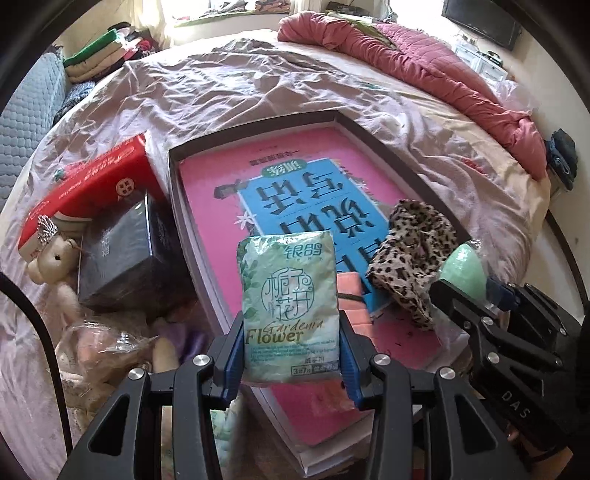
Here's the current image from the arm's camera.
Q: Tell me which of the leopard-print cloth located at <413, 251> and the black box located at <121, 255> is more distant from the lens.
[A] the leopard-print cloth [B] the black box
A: A
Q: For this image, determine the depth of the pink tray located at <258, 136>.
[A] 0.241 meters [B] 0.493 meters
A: A
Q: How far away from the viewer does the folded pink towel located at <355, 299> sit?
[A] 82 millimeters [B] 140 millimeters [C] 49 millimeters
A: B
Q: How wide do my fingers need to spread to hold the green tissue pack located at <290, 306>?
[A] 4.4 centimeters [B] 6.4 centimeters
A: A
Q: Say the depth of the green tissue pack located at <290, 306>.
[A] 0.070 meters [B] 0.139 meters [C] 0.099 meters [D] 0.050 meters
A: C
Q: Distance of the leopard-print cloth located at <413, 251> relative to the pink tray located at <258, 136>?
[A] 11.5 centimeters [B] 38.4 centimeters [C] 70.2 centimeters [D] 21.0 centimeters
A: D
